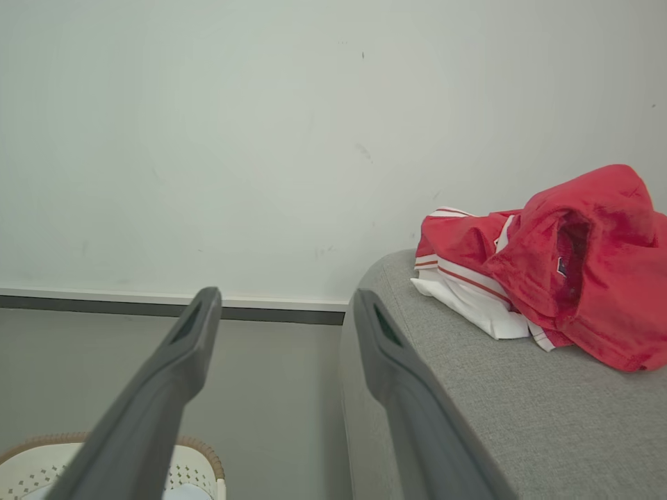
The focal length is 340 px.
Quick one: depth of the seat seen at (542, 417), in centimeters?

25.2 centimeters

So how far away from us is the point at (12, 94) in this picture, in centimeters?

59.7 centimeters

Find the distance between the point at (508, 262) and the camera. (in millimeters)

296 millimeters

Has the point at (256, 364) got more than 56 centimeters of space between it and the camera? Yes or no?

yes

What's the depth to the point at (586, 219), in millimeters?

282 millimeters

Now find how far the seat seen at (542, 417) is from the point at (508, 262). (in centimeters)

12.0 centimeters

